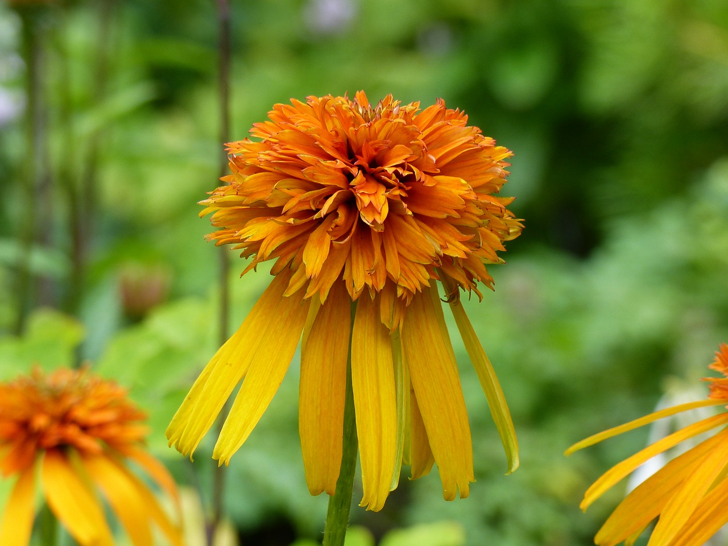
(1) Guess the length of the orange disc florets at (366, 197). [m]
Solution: 0.056 m.
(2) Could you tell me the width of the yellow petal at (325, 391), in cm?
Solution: 0.9 cm.
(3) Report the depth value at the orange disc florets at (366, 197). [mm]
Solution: 222 mm.
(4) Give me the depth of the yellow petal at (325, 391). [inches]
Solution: 8.6 in.
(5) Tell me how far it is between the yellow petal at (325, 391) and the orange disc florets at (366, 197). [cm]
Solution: 3.7 cm.
